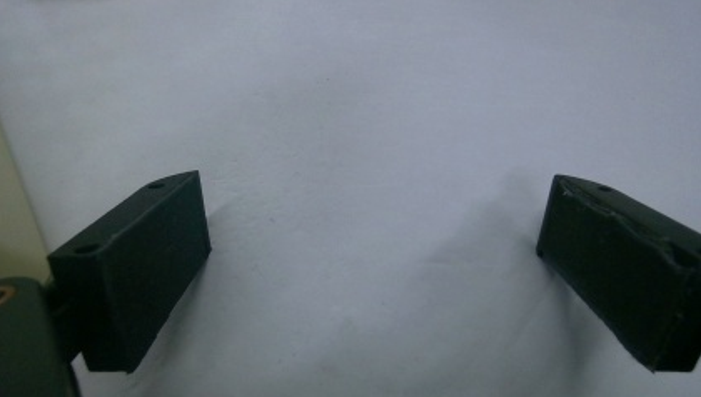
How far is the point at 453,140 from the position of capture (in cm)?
11.4

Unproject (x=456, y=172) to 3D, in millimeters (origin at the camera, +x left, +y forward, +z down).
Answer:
(-32, 109, -8)

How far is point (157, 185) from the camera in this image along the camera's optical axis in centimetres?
8.0

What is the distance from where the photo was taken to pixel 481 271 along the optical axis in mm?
97

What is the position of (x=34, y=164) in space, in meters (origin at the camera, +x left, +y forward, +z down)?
(0.093, 0.106, -0.010)

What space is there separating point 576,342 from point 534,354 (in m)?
0.012

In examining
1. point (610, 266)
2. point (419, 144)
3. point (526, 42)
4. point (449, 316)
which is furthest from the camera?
point (526, 42)

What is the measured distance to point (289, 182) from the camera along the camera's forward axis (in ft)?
0.347

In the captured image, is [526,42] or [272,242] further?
[526,42]

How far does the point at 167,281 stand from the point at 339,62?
8.9 centimetres

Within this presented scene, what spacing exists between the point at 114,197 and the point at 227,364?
0.057 meters

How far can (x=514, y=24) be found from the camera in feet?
0.447

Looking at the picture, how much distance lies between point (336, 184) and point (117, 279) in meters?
0.060

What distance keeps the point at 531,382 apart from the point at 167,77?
13.9cm

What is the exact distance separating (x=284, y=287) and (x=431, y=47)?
0.319ft

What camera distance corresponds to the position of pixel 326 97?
119 mm

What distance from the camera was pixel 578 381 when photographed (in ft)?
0.282

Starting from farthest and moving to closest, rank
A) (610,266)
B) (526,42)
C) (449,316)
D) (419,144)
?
(526,42)
(419,144)
(449,316)
(610,266)

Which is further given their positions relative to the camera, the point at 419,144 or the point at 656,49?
the point at 656,49

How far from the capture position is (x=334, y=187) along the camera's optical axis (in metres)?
0.106

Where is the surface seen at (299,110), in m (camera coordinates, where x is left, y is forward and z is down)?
(0.016, 0.117, -0.028)

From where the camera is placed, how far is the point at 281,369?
85 mm

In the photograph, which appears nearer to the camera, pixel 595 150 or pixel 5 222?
pixel 5 222
